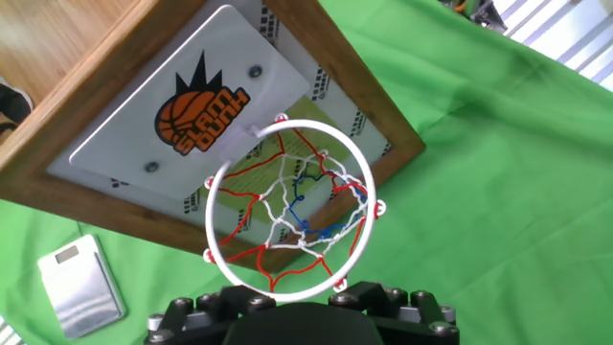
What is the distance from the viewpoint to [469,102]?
0.495 m

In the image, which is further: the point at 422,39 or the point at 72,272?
the point at 72,272

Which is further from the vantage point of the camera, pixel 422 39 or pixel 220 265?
pixel 422 39

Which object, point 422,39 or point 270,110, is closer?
point 270,110

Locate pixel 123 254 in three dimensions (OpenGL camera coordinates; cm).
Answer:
(-27.0, -12.4, -62.9)

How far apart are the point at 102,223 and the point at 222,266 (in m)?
0.110

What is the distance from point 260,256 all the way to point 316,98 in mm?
213

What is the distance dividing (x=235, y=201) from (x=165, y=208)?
0.065 meters

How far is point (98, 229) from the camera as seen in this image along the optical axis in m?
0.642

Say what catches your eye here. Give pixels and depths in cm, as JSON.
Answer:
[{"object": "backboard", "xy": [144, 105], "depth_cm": 30.4}]

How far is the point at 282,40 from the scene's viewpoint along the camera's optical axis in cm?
33.0

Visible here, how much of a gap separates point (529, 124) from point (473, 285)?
19.3 centimetres

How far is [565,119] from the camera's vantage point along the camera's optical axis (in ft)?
1.547

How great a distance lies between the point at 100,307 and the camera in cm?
63.1

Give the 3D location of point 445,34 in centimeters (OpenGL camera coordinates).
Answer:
(15.7, 15.5, -50.0)

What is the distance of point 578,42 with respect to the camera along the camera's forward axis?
1.541 ft

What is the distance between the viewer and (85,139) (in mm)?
303

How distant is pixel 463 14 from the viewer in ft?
1.595
